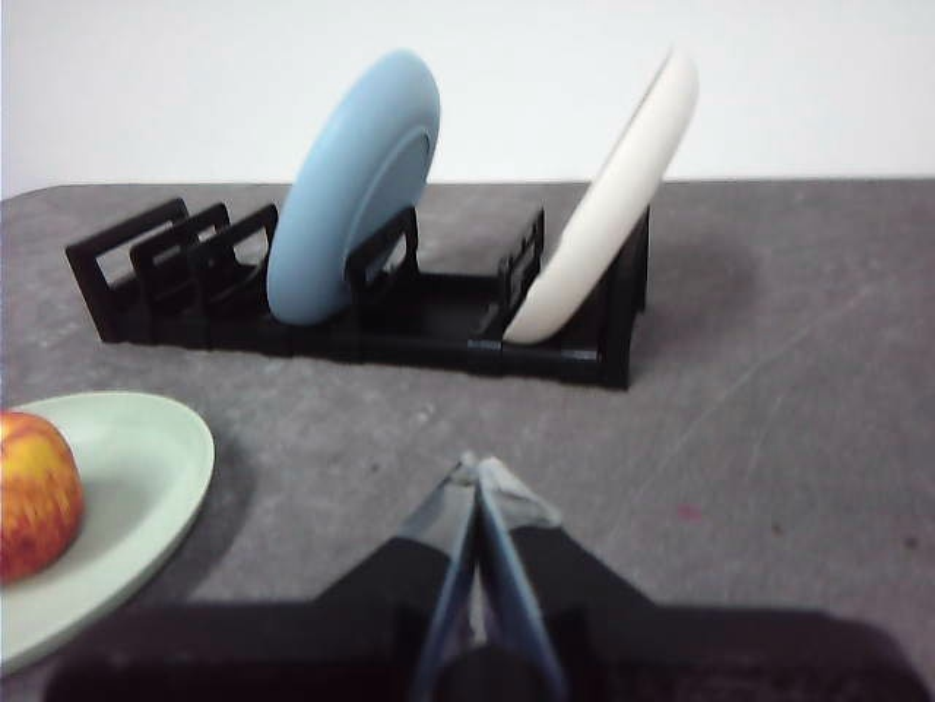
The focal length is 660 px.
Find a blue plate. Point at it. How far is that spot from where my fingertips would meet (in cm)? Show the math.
Where the fingertips would meet: pixel (478, 476), depth: about 13.4 cm
Blue plate: pixel (352, 185), depth: about 37.2 cm
Forward = object depth - fingertip depth = 37.2 - 13.4 = 23.8 cm
Right of the fingertips: about -7.1 cm
Down from the fingertips: about -11.8 cm
Distance = sqrt(forward^2 + right^2 + down^2) = sqrt(23.8^2 + (-7.1)^2 + (-11.8)^2) = 27.5 cm
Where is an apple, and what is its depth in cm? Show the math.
Pixel: (31, 490)
Edges: (42, 417), (42, 571)
Size in pixels = 571 - 417 = 154 px
Physical size: about 6.9 cm
Distance = focal length * physical size / size in pixels = 660 * 6.9 / 154 = 29.6 cm
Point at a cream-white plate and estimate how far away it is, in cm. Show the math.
Pixel: (612, 205)
Edges: (530, 345), (694, 68)
Size in pixels = sqrt((694 - 530)^2 + (345 - 68)^2) = 322 px
Physical size: about 17.1 cm
Distance = focal length * physical size / size in pixels = 660 * 17.1 / 322 = 35.0 cm
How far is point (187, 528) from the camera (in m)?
0.304
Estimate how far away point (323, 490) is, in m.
0.346
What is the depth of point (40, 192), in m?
0.949
